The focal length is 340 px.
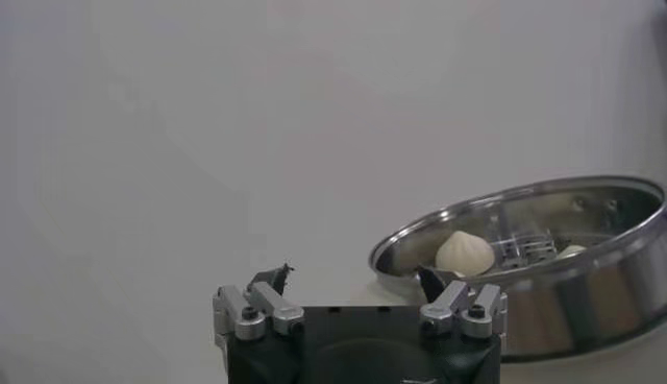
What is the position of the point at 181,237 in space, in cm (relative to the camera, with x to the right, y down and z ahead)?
(-27.8, 7.9, 61.8)

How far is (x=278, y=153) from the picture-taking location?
2.083ft

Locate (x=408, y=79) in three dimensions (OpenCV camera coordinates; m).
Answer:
(0.140, -0.218, 0.659)

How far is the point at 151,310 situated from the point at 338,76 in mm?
547

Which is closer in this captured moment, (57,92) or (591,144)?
(57,92)

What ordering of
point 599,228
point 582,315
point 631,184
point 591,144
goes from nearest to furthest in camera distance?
point 582,315 → point 631,184 → point 599,228 → point 591,144

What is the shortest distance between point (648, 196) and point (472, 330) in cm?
31.2

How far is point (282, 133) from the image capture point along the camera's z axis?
633mm

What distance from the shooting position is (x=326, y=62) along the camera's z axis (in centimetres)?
63.4

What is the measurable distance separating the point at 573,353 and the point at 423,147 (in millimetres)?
455

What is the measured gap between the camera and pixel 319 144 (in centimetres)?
64.5

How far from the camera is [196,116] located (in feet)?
1.997

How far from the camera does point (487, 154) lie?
69.9 centimetres

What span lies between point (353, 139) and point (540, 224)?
0.342m

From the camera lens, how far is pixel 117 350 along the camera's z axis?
611mm

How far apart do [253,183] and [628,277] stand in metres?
0.535

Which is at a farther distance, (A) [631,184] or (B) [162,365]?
(B) [162,365]

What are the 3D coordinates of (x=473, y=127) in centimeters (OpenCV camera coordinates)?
(27.9, -13.2, 68.9)

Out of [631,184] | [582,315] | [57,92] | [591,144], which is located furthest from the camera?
[591,144]

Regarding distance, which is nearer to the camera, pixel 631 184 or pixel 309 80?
pixel 631 184

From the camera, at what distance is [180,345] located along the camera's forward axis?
0.632 m

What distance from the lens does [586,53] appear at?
73.1 cm

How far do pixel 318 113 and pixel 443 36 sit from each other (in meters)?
0.287
